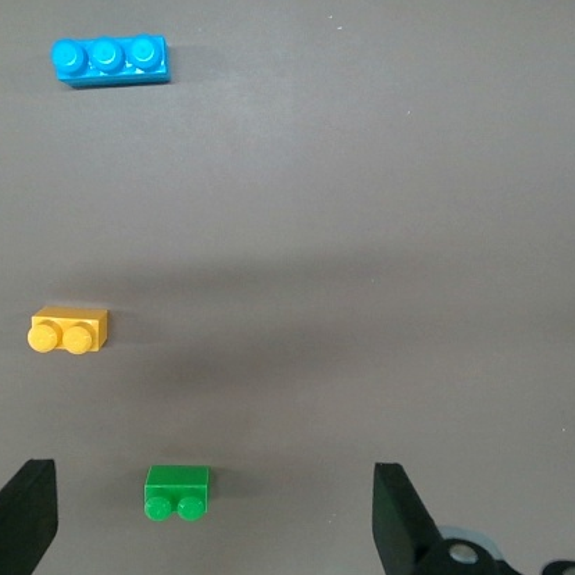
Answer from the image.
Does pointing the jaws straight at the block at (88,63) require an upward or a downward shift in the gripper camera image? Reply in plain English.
Needs to go up.
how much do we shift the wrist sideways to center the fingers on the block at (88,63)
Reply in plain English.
12.9cm to the left, approximately.
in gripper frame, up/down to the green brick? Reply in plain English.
Approximately 18.7cm down.
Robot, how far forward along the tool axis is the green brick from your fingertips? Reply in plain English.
35.7cm in the pointing direction.
